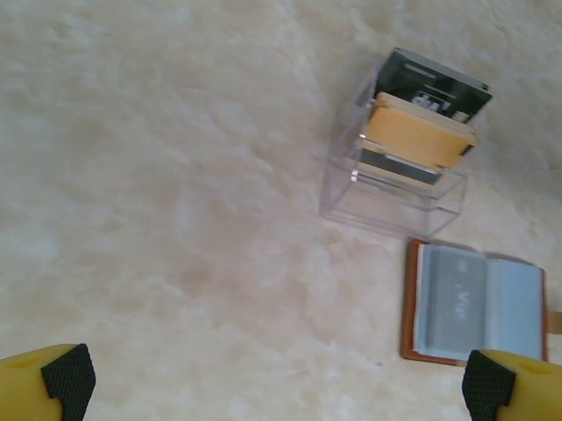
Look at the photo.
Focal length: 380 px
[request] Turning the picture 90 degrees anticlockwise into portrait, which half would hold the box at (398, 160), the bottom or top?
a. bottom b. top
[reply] b
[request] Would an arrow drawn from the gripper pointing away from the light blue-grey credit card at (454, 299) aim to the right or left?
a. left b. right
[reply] a
